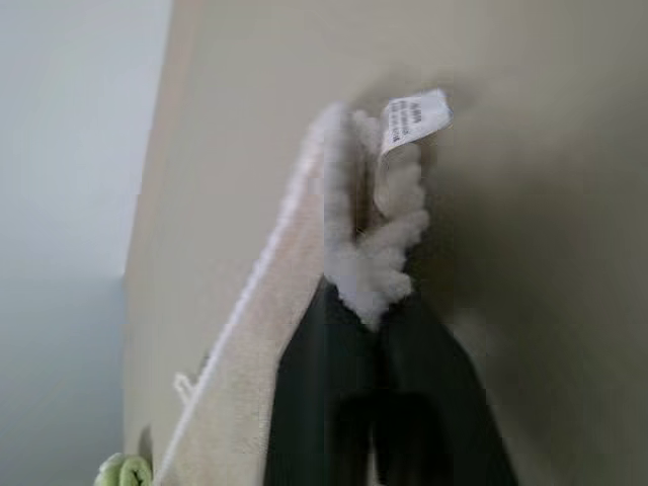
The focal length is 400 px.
### Out of the white label at pixel x=412, y=116 and the towel at pixel x=123, y=470, which one is the farther away?
towel

### What's the white label at pixel x=412, y=116's width (m)? Digits only.
0.017

